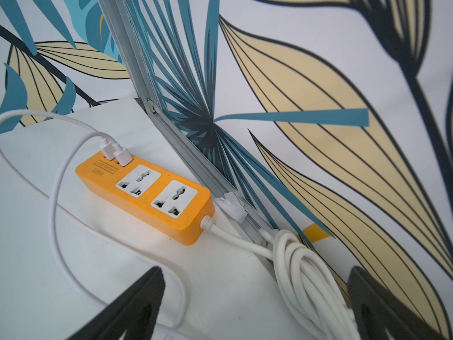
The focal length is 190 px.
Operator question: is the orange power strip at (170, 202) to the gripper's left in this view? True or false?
true
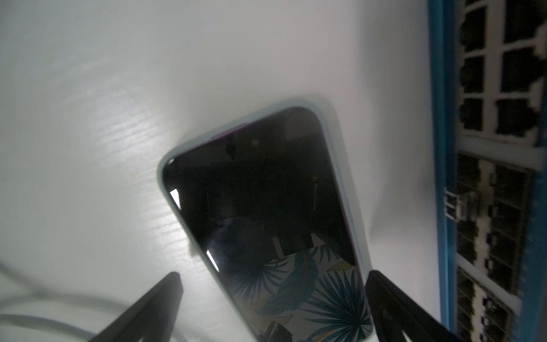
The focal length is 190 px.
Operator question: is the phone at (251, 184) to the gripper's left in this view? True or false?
true
